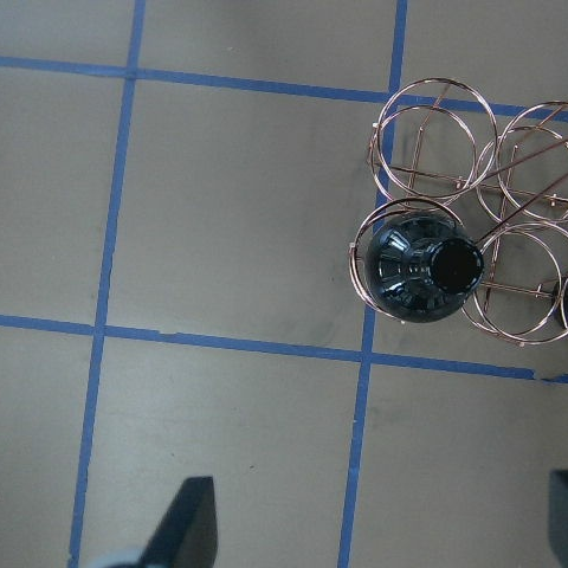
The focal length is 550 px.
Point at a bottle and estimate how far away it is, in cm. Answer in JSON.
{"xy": [425, 266], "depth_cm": 24.9}
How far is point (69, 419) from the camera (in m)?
0.50
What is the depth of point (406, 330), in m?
0.50
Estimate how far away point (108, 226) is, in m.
0.50
